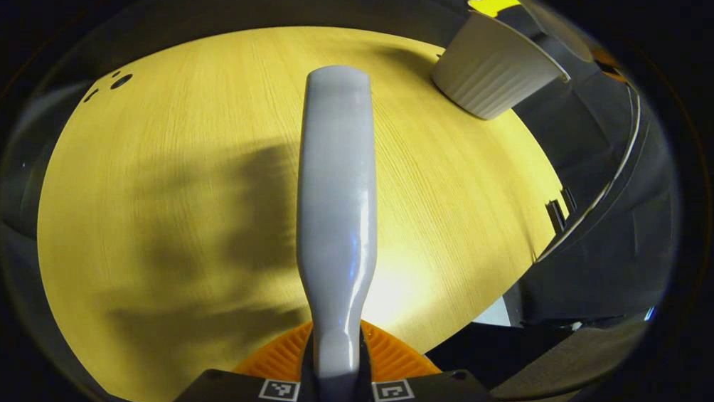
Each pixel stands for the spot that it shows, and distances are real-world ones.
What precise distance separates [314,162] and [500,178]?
0.341 meters

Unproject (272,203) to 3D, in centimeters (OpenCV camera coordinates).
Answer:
(-7.9, 0.2, 20.4)

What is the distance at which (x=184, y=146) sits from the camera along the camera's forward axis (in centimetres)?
19.4

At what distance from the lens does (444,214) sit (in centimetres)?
25.6

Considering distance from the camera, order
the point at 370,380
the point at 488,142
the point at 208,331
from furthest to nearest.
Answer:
the point at 488,142 → the point at 208,331 → the point at 370,380

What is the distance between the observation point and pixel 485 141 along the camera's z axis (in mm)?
347

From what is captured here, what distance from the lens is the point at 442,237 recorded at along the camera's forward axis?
0.799ft

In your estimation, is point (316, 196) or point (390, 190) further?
point (390, 190)

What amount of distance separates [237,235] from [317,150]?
0.136 meters

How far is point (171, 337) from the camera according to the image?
120 millimetres

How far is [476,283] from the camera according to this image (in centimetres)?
23.6

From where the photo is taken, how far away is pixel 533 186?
37.3 cm

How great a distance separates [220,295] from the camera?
15.6 centimetres

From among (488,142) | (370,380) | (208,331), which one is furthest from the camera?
(488,142)

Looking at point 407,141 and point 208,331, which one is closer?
point 208,331

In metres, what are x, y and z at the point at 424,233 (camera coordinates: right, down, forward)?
(0.074, 0.038, 0.239)

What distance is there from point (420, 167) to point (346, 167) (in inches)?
7.75

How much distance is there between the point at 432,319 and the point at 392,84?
385 millimetres

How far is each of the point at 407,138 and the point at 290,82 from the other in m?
0.184

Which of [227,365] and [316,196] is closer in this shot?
[316,196]

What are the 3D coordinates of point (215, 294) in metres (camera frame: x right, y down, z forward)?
(-0.121, 0.088, 0.155)

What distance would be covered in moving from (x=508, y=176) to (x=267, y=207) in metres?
0.374

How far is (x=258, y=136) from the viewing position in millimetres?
227
